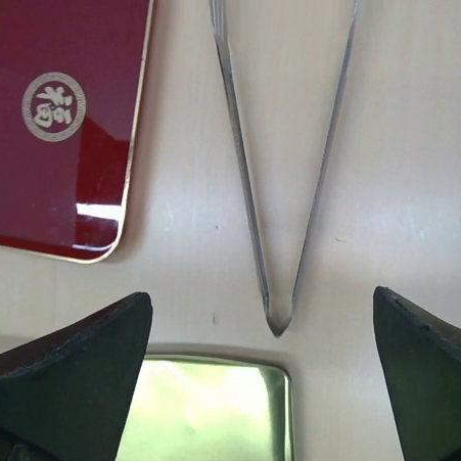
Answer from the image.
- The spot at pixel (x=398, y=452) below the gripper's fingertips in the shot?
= yes
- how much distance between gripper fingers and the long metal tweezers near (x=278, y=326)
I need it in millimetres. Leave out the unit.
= 170
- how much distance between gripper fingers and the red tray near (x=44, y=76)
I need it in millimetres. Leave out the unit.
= 306
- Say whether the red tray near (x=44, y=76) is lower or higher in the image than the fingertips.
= higher
